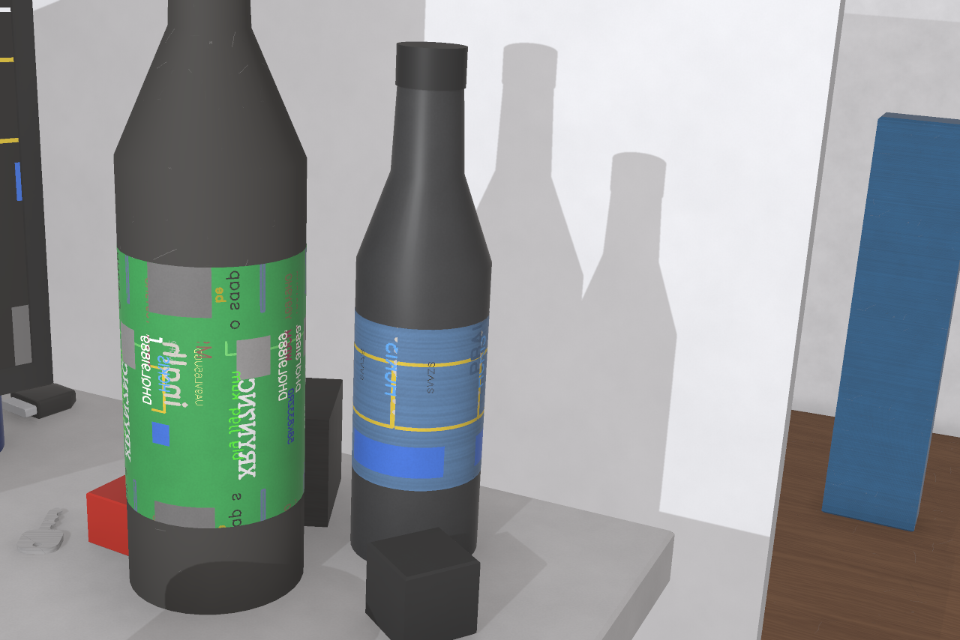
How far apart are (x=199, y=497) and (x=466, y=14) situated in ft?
1.495

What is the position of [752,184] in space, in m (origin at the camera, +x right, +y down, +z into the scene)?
(0.174, -0.086, 0.797)

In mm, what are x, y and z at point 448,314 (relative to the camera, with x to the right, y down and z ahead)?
(-14, -2, 530)

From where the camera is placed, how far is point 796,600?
1941 mm

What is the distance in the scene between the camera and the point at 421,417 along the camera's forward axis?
21.33 inches

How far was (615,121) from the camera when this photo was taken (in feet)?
2.704

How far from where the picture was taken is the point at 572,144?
2.758ft

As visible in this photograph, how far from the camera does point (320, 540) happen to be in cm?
58.8

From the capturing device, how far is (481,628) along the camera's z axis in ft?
1.710

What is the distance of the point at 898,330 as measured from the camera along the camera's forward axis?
6.921 ft

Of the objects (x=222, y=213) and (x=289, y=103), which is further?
(x=289, y=103)

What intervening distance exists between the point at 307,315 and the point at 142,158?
498 mm

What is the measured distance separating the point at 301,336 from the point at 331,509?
0.129m

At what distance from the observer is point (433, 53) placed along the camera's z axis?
0.510 meters

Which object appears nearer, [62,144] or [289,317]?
[289,317]

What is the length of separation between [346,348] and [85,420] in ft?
0.907

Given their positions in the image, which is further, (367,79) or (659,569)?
(367,79)
